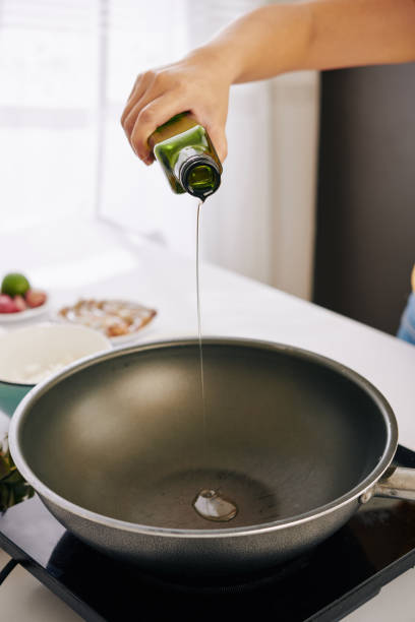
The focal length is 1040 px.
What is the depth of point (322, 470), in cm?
117.3
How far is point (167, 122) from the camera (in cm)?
136.2
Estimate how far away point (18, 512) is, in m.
1.15
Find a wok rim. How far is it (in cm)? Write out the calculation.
Location: (206, 532)
Endpoints: (11, 443), (396, 437)
Span in pixels = sqrt((396 - 11)**2 + (443 - 437)**2) = 385 px
Real span ~ 38.3 cm
Depth = focal length * real span / span in pixels = 1040 * 38.3 / 385 = 103.5 cm
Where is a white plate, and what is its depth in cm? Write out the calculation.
Location: (112, 339)
Endpoints: (51, 319), (150, 332)
Span in pixels = sqrt((150 - 51)**2 + (332 - 319)**2) = 100 px
Real span ~ 15.8 cm
Depth = focal length * real span / span in pixels = 1040 * 15.8 / 100 = 164.3 cm
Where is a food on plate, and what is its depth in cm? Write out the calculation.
Location: (109, 315)
Endpoints: (59, 311), (152, 319)
Span in pixels = sqrt((152 - 59)**2 + (319 - 311)**2) = 93 px
Real span ~ 15.4 cm
Depth = focal length * real span / span in pixels = 1040 * 15.4 / 93 = 172.2 cm
